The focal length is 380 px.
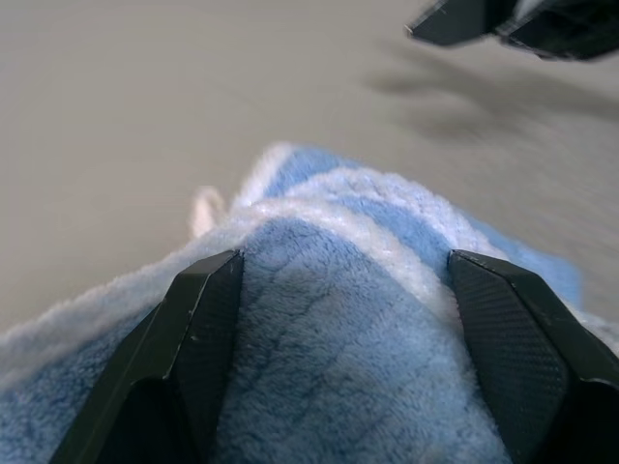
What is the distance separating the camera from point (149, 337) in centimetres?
6.5

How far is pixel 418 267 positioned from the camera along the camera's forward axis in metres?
0.101

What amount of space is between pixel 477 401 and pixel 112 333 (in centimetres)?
7.9

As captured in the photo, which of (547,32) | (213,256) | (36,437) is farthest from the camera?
(547,32)

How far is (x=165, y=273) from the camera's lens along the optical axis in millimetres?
96

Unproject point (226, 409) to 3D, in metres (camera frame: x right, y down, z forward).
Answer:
(-0.017, 0.037, 0.080)

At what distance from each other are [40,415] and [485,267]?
0.092 meters

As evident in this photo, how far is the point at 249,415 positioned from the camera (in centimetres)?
7.8

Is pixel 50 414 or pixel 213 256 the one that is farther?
pixel 213 256

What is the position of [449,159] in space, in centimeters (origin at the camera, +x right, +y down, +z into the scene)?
(8.2, -4.4, 22.4)

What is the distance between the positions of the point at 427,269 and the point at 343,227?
0.081 feet

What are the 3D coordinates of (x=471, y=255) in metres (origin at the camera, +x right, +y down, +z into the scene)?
(0.040, 0.005, 0.094)

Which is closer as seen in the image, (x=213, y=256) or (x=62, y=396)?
(x=62, y=396)

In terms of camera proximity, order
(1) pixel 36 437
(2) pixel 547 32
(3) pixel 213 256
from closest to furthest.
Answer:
1. (1) pixel 36 437
2. (3) pixel 213 256
3. (2) pixel 547 32

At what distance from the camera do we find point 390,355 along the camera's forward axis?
0.086m

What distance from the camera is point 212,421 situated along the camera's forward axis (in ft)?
0.241

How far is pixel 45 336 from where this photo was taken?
7.5 centimetres

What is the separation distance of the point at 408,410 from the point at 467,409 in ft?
0.042

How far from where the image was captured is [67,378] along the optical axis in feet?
0.230

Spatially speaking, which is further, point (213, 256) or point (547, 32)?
point (547, 32)

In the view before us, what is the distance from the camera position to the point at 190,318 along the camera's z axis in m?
0.065

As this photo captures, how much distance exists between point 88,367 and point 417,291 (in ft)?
0.244
